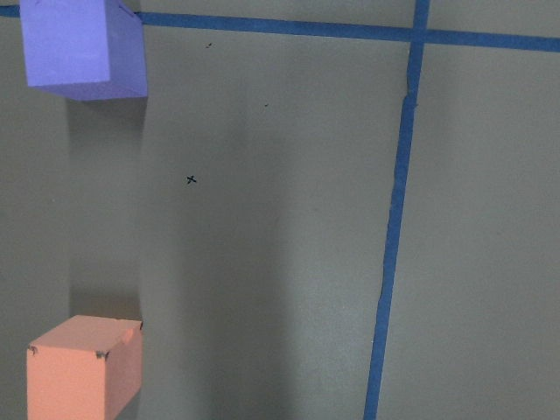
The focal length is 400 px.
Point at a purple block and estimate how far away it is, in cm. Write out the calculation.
Pixel: (82, 44)
Endpoints: (24, 50), (143, 50)
Span in the image = 143 − 24 = 119 px
Actual span ≈ 8.1 cm
Depth = focal length × actual span ÷ span in the image = 400 × 8.1 ÷ 119 = 27.2 cm
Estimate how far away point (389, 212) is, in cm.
31.7
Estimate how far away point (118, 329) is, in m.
0.33
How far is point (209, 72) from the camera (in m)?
0.32
